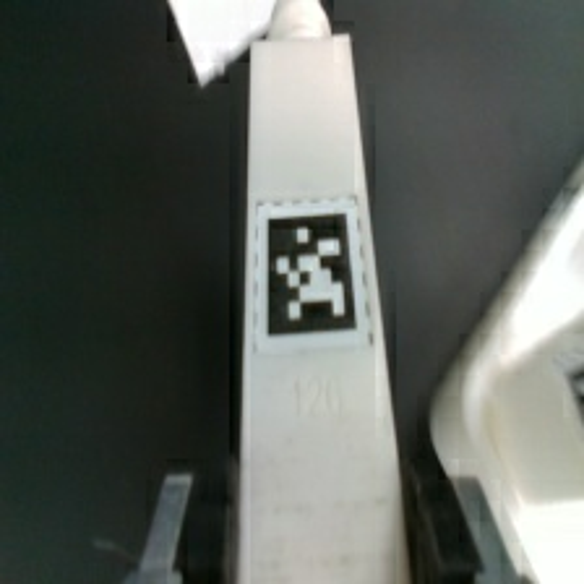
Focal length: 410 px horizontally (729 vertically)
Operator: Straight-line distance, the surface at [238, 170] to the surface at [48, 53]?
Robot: 100 mm
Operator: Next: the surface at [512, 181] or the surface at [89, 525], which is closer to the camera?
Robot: the surface at [89, 525]
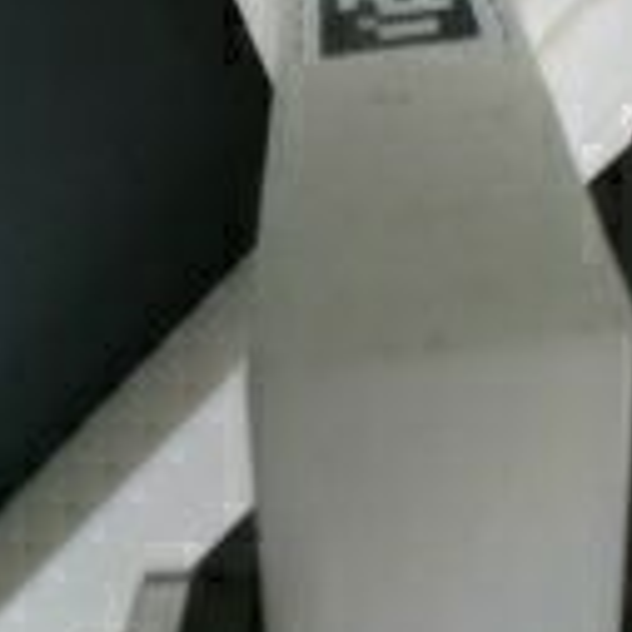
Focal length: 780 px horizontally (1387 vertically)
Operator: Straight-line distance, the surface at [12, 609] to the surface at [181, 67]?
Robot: 85 mm
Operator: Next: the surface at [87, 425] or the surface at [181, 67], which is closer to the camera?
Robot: the surface at [181, 67]
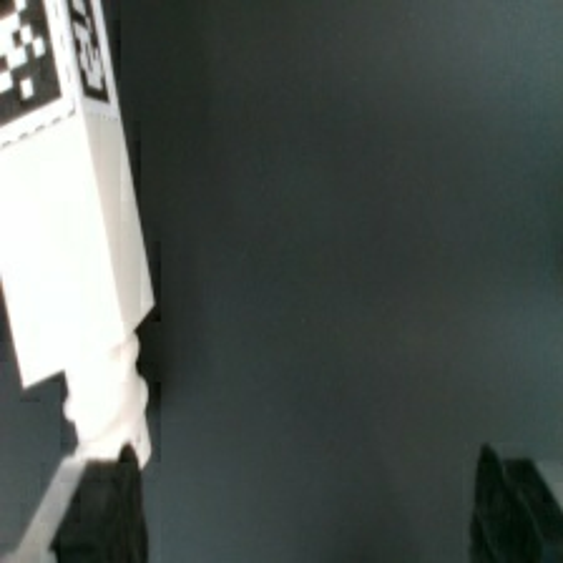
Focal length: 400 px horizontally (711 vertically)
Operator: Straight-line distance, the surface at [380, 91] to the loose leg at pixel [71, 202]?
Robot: 100 mm
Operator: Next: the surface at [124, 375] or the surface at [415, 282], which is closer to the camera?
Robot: the surface at [124, 375]
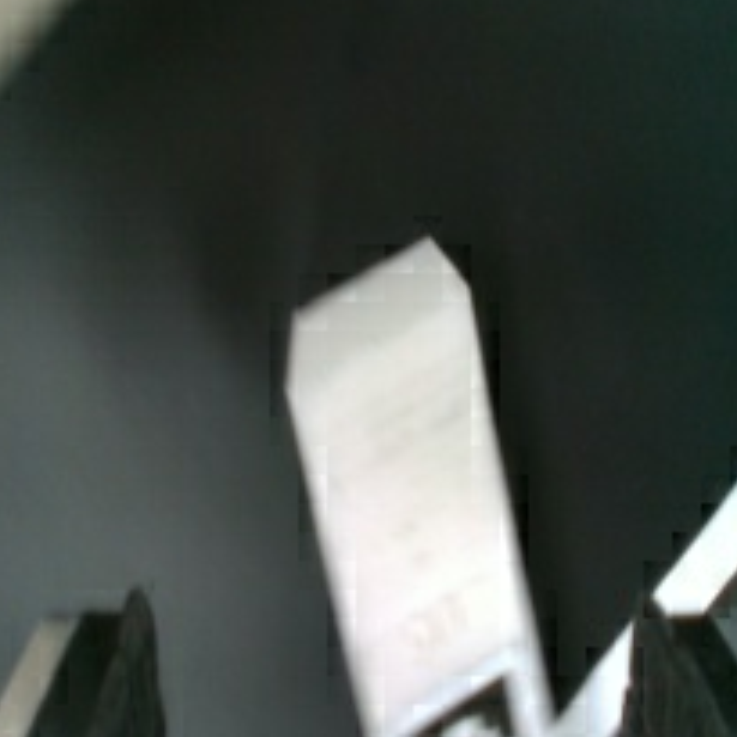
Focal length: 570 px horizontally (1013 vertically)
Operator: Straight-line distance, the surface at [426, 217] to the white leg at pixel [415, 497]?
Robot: 39 mm
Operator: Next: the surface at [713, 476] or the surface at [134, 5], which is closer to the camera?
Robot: the surface at [134, 5]
